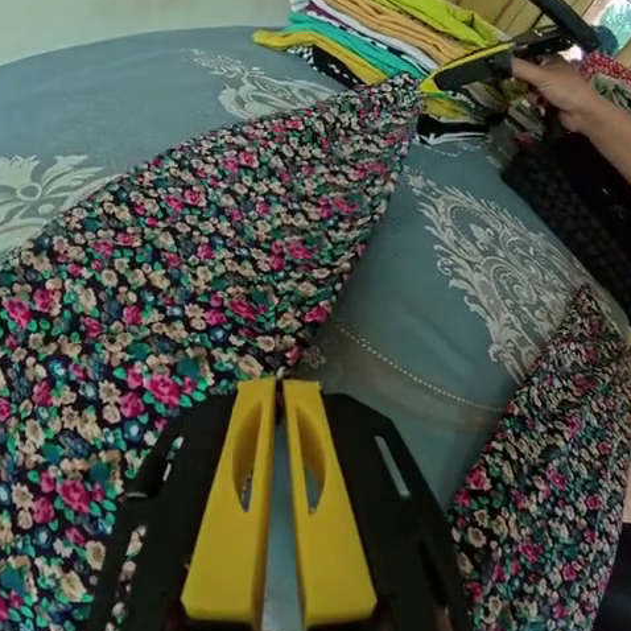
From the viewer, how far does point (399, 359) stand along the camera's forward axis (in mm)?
414

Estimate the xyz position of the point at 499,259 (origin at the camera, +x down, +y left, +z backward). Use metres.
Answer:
(-0.113, -0.336, -0.646)

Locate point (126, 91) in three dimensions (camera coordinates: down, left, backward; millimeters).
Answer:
(-410, 312, -547)

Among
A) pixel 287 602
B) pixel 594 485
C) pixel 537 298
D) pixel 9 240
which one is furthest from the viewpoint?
pixel 537 298

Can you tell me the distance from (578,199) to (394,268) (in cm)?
67.9

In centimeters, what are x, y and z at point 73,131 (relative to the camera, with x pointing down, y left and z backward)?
(-29.1, 34.1, -44.8)

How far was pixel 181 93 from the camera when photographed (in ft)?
1.95

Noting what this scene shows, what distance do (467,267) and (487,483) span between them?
1.171ft

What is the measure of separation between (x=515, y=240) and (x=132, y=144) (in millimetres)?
717

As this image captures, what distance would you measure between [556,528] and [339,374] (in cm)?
33.8

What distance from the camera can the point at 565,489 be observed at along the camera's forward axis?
396 millimetres

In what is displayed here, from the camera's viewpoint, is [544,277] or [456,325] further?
[544,277]

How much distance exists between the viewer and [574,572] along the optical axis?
32.5cm

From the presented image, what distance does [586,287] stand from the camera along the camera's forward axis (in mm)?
729

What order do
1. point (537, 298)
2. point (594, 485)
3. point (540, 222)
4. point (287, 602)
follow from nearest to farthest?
point (287, 602), point (594, 485), point (537, 298), point (540, 222)

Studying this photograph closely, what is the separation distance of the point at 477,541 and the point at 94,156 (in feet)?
2.11

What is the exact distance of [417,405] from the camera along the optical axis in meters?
0.39

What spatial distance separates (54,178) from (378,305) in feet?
1.43

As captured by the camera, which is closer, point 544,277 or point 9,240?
point 9,240

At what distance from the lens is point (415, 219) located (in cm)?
59.5

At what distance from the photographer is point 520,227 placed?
0.78 meters

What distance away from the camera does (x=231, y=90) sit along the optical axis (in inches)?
25.92

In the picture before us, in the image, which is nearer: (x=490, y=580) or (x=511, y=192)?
(x=490, y=580)
